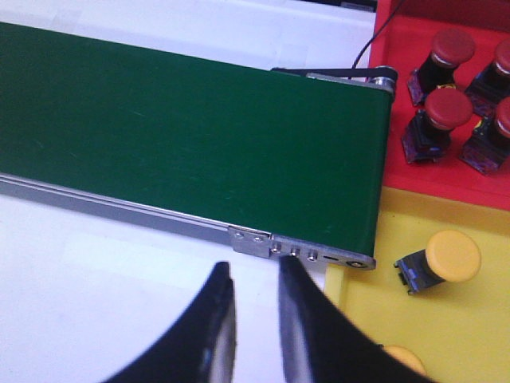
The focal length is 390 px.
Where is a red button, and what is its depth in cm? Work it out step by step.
Pixel: (449, 107)
Opposite edges: (429, 117), (467, 98)
Size in the image = √((467 − 429)² + (117 − 98)²) = 42 px
Real size ≈ 3.5 cm
Depth = focal length × real size ÷ size in the image = 390 × 3.5 ÷ 42 = 32.5 cm
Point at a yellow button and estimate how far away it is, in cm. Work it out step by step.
Pixel: (452, 254)
Opposite edges: (453, 230), (453, 281)
Size in the image = 281 − 230 = 51 px
Real size ≈ 3.6 cm
Depth = focal length × real size ÷ size in the image = 390 × 3.6 ÷ 51 = 27.5 cm
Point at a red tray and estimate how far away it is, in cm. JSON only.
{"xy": [402, 47], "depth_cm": 45.1}
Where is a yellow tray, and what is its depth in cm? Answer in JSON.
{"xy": [454, 325], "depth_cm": 33.2}
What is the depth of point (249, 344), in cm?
33.4
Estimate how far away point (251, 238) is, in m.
0.309
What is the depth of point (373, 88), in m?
0.345
